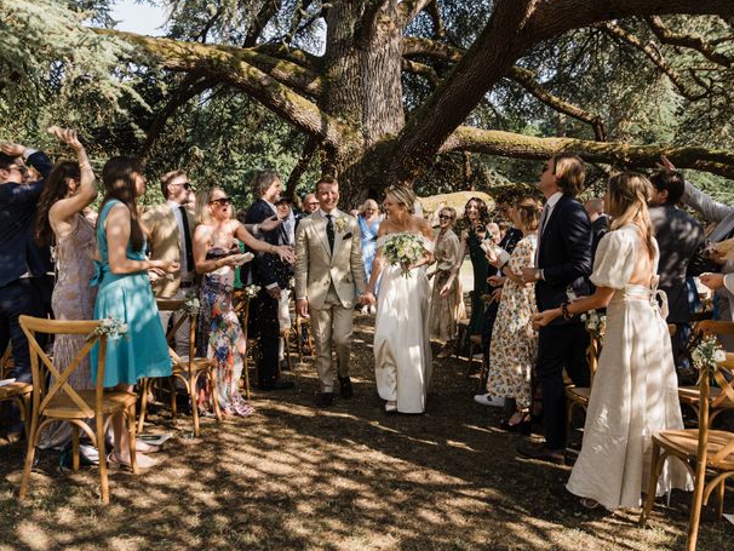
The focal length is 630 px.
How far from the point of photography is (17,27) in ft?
15.9

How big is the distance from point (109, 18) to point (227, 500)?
6027 millimetres

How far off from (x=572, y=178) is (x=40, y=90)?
15.7ft

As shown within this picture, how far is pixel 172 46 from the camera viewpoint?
9.37 metres

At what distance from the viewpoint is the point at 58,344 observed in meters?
4.68

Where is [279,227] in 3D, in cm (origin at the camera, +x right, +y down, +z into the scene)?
(-99, -54, 712)

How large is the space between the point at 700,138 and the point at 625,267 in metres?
12.9

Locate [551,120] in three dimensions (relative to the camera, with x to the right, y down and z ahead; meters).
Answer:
(5.44, -4.57, 18.62)

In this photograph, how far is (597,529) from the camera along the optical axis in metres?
3.88

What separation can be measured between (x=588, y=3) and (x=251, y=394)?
5787 mm

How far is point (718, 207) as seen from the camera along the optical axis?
649 cm

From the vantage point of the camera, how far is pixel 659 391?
394 cm

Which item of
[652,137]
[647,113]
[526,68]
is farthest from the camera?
[652,137]

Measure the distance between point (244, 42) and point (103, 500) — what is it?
1004 centimetres

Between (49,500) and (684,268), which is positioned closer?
(49,500)

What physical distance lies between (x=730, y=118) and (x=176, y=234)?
1094 cm

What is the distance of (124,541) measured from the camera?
3.60 metres

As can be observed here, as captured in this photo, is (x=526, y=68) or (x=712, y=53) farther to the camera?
(x=526, y=68)

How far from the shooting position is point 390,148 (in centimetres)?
1004

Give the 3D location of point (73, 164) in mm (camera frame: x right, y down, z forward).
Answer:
(-2282, -865, 4921)

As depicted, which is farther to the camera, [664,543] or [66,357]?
[66,357]

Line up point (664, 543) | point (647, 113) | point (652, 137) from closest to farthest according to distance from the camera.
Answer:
1. point (664, 543)
2. point (647, 113)
3. point (652, 137)

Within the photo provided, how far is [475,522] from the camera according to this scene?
3950mm
